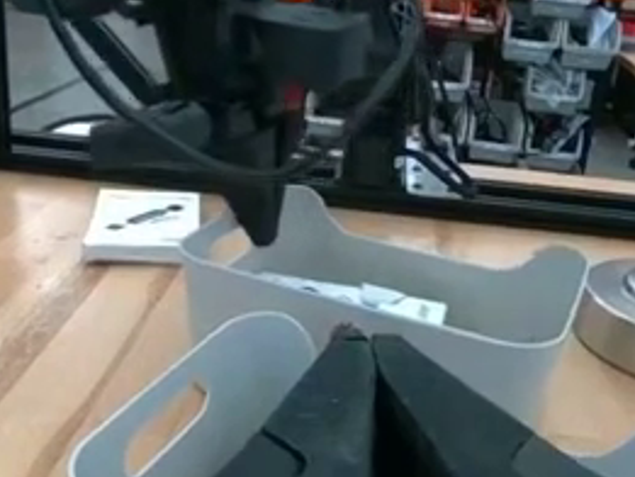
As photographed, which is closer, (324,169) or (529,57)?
(324,169)

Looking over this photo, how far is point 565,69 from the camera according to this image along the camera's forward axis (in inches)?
82.26

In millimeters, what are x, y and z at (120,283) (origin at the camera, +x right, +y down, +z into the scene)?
(-135, 31, 535)

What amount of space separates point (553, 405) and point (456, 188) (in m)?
0.300

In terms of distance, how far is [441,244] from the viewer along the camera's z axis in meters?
0.650

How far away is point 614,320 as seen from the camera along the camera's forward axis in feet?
1.613

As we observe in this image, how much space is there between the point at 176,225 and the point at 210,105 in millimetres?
220

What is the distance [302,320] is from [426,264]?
0.153 metres

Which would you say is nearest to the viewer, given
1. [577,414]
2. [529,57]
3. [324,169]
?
[577,414]

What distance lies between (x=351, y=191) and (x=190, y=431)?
1.356ft

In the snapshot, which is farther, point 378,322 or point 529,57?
point 529,57

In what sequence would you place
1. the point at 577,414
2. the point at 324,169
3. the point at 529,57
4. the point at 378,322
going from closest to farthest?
the point at 378,322 < the point at 577,414 < the point at 324,169 < the point at 529,57

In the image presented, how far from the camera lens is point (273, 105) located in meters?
0.409

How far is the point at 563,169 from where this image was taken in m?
2.186

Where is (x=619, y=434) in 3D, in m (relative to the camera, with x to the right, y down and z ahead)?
(0.160, 0.104, 0.427)

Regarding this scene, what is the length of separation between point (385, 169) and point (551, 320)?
0.272 meters

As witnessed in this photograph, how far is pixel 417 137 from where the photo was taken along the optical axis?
713 millimetres

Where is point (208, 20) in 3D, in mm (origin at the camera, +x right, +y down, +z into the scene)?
(-55, -108, 388)

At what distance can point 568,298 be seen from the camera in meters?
0.455

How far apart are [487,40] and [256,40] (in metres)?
1.918

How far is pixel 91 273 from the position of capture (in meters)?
0.543

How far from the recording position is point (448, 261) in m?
0.500
